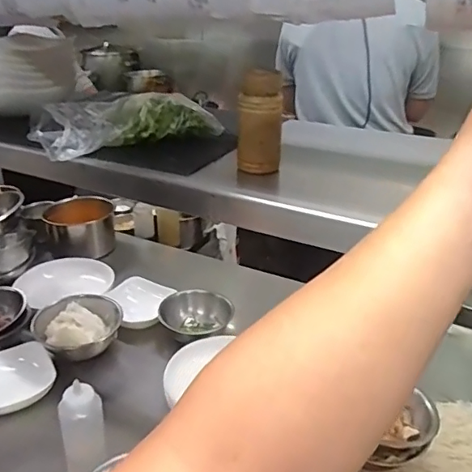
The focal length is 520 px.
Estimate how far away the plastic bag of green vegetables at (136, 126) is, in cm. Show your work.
Endpoints: (27, 137), (205, 109)
Real size: about 22.2 cm
Apparent size = sqrt((205 - 27)^2 + (137 - 109)^2) = 180 px
Distance = focal length * real size / apparent size = 520 * 22.2 / 180 = 64.1 cm
